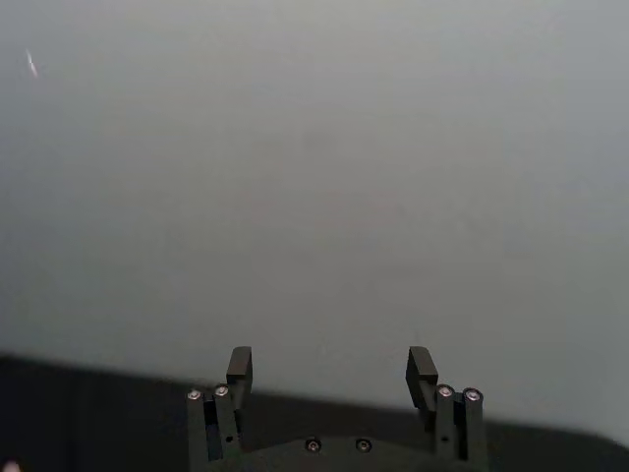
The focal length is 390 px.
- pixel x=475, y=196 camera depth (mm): 360
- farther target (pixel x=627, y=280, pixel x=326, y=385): pixel x=326, y=385
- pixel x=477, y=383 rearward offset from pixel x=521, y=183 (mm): 63
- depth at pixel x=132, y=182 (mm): 416
